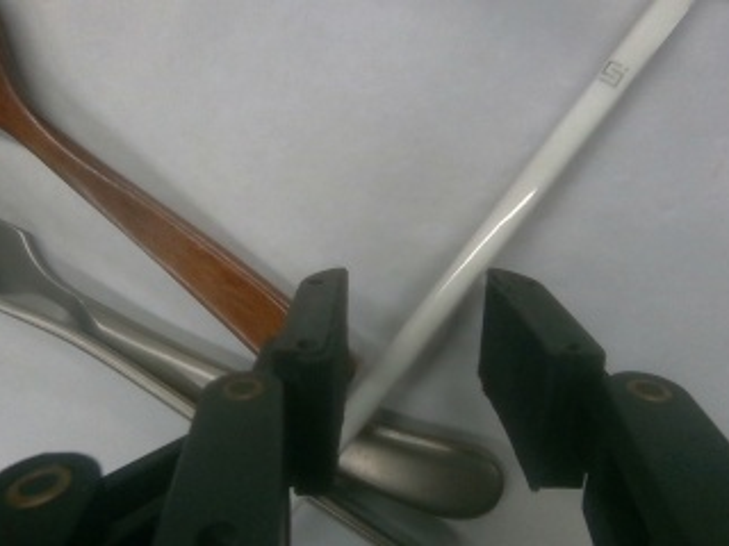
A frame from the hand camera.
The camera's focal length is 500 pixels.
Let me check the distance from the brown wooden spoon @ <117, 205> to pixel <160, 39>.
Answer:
Approx. 4.5 centimeters
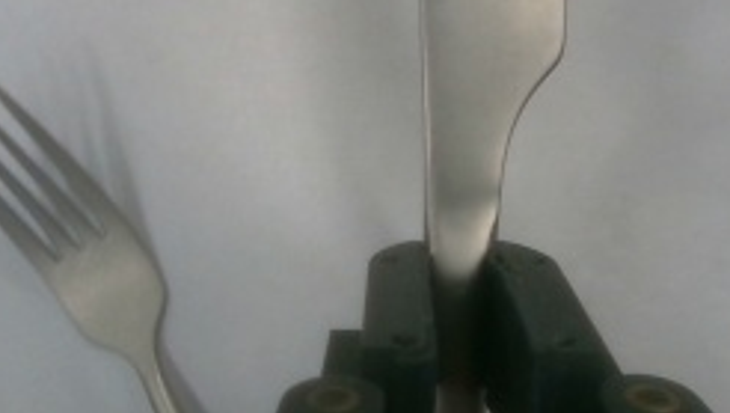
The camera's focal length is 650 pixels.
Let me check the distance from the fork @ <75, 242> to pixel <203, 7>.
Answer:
Approx. 6.2 centimeters
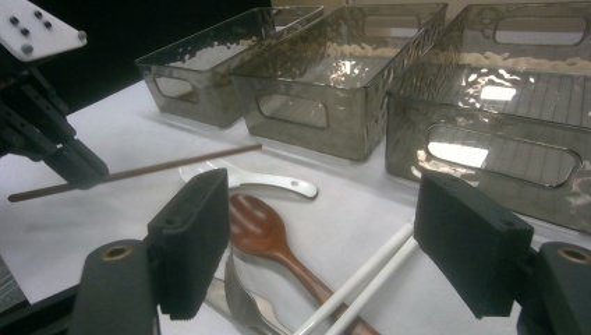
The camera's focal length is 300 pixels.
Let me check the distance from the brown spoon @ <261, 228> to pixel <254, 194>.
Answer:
Approx. 5.9 centimeters
